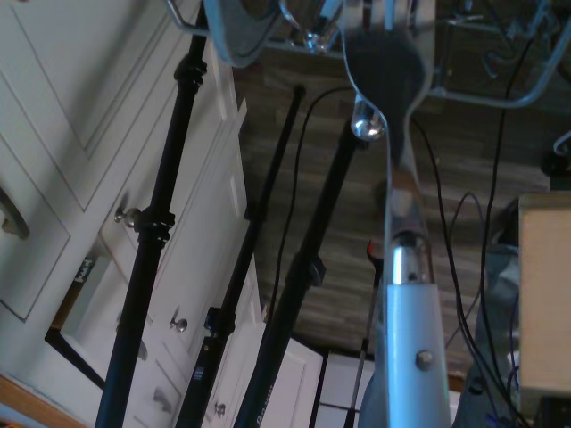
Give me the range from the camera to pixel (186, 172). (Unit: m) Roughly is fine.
Estimated at 1.15 metres.

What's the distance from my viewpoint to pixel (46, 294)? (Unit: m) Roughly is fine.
I'd estimate 0.70 metres.

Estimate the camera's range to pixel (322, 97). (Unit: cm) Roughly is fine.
It's 145 centimetres away.

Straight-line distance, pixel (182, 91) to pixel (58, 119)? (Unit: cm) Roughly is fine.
Best guess: 16 centimetres.

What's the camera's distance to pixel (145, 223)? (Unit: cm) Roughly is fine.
Looks like 61 centimetres.

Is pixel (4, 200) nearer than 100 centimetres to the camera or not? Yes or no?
Yes.

